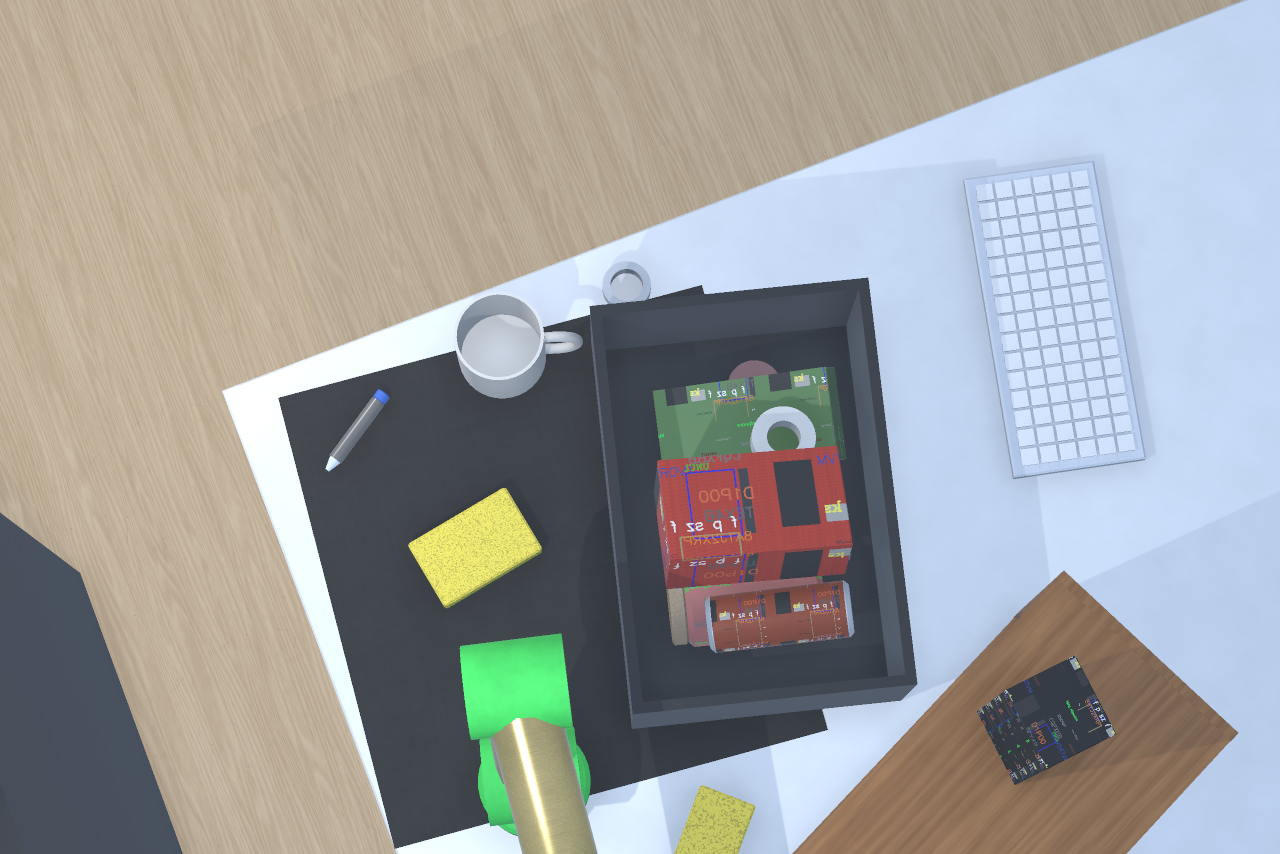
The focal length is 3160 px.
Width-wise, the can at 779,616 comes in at 0.05 meters.
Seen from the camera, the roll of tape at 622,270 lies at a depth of 3.09 meters.
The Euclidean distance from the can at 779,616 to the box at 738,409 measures 0.22 meters.
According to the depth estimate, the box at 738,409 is 3.01 meters from the camera.
